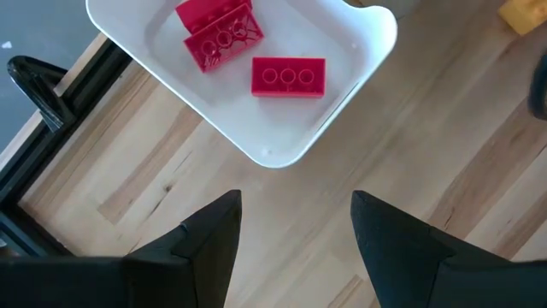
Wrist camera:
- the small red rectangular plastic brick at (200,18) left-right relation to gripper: left
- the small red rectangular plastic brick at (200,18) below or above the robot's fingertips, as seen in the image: above
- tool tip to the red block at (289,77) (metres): 0.166
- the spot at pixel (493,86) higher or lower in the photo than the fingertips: higher
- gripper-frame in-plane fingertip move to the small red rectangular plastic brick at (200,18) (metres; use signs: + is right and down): (-0.078, -0.088)
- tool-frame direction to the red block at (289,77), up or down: up
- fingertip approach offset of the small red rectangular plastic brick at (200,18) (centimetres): 17.7
